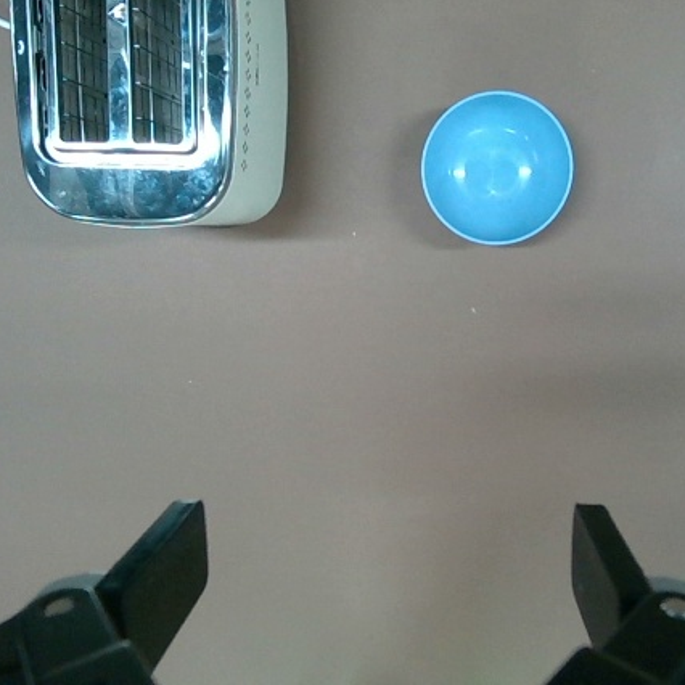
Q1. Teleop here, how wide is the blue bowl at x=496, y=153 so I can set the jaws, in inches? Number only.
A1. 5.4

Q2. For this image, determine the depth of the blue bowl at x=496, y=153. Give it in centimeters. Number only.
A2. 58.4

